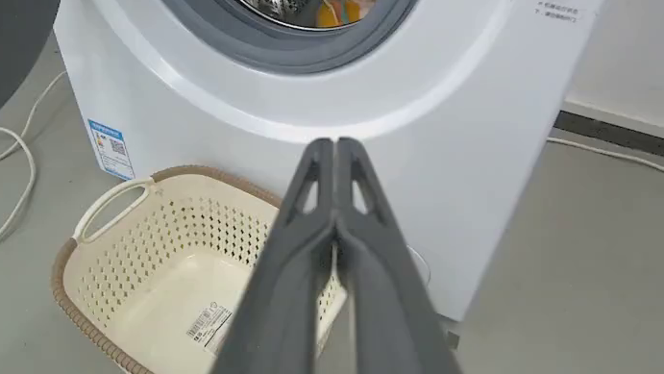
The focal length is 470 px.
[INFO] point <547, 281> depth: 0.720 meters
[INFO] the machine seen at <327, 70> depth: 0.477 meters
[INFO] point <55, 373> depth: 0.580 meters
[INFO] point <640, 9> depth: 0.763 meters
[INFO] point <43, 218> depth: 0.736 meters
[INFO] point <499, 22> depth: 0.361 meters
